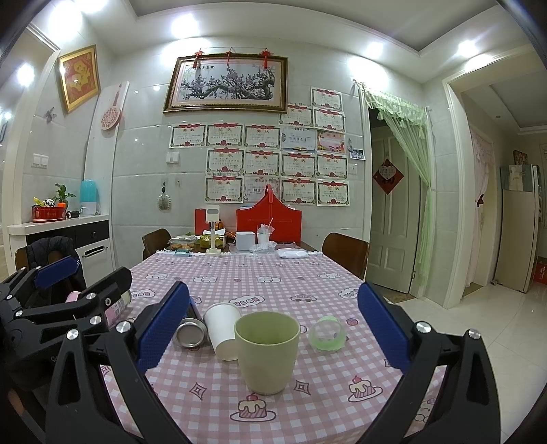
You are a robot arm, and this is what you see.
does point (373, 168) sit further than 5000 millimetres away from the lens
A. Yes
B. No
B
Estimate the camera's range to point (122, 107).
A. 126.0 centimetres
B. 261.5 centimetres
A
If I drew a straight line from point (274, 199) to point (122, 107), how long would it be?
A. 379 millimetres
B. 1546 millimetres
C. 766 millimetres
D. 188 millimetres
B
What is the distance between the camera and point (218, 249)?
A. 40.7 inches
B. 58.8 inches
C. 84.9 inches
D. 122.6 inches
A
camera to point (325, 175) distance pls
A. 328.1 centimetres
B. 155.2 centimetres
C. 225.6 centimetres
B
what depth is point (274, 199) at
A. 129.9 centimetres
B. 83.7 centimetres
A
